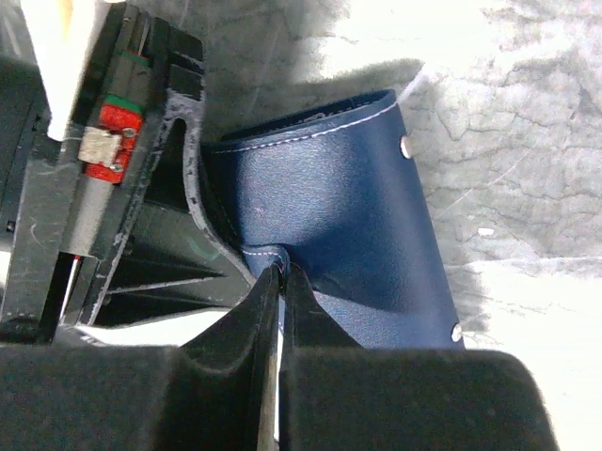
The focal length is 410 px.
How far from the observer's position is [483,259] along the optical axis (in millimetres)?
134

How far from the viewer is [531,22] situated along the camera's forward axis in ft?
0.296

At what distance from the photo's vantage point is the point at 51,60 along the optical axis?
0.082 metres

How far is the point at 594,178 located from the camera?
10.6 centimetres

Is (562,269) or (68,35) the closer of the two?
(68,35)

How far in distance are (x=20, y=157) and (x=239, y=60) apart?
2.58 inches

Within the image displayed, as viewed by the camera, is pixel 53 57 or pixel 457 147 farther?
pixel 457 147

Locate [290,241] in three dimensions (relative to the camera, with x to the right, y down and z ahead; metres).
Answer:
(-0.004, 0.006, 0.137)

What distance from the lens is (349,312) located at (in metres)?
0.140

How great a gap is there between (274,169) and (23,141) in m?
0.067

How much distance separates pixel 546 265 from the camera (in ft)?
0.416

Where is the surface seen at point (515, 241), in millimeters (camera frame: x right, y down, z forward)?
(67, 5, 126)

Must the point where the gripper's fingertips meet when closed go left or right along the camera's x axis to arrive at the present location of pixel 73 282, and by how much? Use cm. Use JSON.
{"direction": "left", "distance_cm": 6.1}

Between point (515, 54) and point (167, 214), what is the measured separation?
0.354 ft

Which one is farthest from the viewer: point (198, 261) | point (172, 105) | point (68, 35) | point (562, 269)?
point (198, 261)

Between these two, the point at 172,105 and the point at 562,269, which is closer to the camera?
the point at 172,105

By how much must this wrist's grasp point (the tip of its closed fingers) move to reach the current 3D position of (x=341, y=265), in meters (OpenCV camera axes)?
(0.019, -0.005, -0.016)

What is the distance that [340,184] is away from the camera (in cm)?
12.0

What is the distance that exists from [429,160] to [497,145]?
0.73 inches

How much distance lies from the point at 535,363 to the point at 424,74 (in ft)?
0.389

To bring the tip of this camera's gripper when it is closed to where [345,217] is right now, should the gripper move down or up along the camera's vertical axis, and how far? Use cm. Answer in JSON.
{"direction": "up", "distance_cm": 2.0}

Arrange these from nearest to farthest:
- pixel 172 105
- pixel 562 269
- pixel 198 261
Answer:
pixel 172 105 → pixel 562 269 → pixel 198 261

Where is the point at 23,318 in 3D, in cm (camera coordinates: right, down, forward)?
(-8.1, 2.7, 11.9)

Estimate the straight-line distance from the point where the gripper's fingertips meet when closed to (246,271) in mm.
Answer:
15

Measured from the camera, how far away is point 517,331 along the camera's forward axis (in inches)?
5.83

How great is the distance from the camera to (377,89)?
4.45 inches

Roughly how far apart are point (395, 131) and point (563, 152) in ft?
0.142
